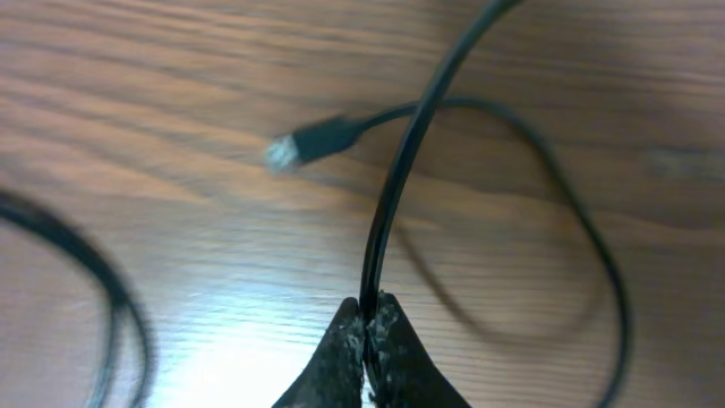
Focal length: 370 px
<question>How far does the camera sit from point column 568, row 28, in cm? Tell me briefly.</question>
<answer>I'd estimate 17.7 centimeters.</answer>
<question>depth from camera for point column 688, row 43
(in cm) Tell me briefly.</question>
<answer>17.9 centimeters or so.</answer>
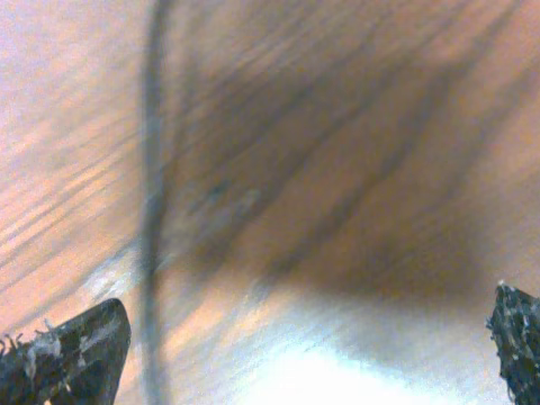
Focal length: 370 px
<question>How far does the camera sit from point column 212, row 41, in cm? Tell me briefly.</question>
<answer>I'd estimate 15.3 centimeters.</answer>
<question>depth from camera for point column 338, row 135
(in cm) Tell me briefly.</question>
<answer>13.8 centimeters or so.</answer>
